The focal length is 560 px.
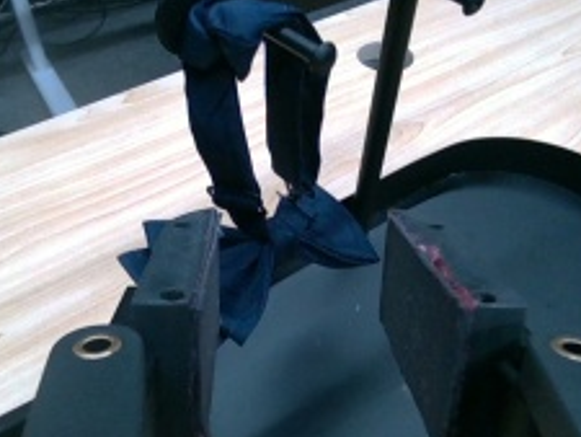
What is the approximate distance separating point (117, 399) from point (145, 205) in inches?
12.75

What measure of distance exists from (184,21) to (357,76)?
343 mm

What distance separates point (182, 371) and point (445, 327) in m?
0.037

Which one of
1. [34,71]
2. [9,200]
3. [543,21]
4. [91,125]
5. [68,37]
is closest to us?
[9,200]

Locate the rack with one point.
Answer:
(386, 96)

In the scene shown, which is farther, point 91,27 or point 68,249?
point 91,27

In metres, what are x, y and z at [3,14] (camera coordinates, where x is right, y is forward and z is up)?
(-0.930, 1.750, 0.661)

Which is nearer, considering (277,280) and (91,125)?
(277,280)

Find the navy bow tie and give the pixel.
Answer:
(269,241)

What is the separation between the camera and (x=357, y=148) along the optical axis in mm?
420

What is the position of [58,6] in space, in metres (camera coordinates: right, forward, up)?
(-0.802, 1.876, 0.729)

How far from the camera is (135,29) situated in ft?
5.853

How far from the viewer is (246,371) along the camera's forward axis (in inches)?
11.38

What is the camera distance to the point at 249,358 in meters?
0.294

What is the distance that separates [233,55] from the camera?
15.2 centimetres

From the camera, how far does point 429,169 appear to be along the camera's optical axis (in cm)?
37.4

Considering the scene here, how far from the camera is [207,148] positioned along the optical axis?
0.180 metres

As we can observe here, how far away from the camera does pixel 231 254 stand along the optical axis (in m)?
0.205

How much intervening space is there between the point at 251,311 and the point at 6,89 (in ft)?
5.352
